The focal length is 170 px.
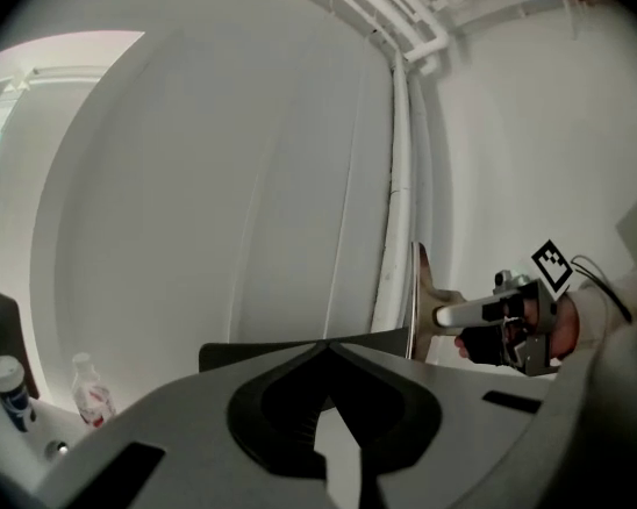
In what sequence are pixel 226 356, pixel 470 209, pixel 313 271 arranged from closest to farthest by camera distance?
1. pixel 226 356
2. pixel 313 271
3. pixel 470 209

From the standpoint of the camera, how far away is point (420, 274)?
0.20 meters

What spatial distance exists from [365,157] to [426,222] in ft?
1.40

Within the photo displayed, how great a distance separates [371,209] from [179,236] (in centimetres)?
63.9

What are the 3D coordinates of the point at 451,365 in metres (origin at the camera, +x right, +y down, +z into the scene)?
(0.663, 0.552, 0.646)

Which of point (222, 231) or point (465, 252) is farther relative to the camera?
point (465, 252)

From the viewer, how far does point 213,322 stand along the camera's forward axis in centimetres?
36.0

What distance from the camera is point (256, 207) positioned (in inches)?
16.71

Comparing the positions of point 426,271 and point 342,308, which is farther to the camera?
point 342,308

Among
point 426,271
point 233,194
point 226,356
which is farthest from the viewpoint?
point 233,194

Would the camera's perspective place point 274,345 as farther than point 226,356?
Yes

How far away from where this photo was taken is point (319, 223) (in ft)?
1.76

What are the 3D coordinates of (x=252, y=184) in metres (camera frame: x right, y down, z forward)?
(-0.166, -0.178, 0.416)

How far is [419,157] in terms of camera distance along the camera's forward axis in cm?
81.9

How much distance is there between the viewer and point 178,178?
0.31m

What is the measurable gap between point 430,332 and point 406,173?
738 mm

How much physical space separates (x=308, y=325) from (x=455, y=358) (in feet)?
2.54

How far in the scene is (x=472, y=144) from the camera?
2.084ft

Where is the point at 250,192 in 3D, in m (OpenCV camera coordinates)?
(-0.169, -0.156, 0.413)

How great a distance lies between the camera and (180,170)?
314 mm

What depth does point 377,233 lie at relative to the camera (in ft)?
2.29

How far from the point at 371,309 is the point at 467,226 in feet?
1.94

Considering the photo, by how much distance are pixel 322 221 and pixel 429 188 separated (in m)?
0.65
